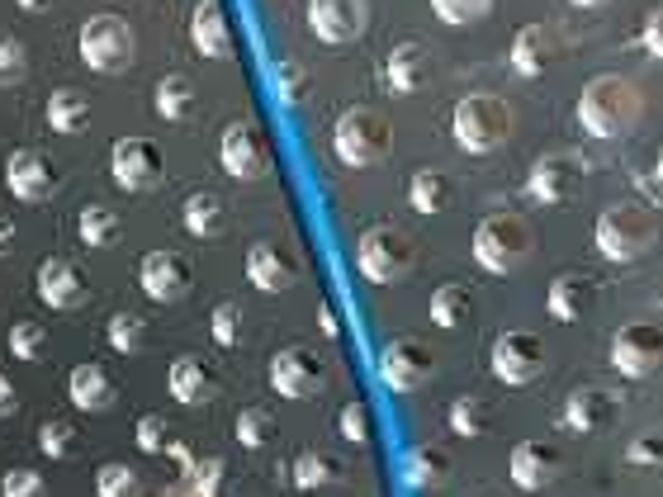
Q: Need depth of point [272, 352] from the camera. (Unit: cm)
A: 24.8 centimeters.
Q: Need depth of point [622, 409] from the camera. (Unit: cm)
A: 23.2 centimeters.
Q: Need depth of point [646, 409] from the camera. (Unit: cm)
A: 23.1 centimeters.
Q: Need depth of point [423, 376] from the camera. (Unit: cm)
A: 24.4 centimeters.
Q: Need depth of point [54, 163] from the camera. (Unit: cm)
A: 24.9 centimeters.
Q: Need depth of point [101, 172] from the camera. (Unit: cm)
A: 24.7 centimeters.
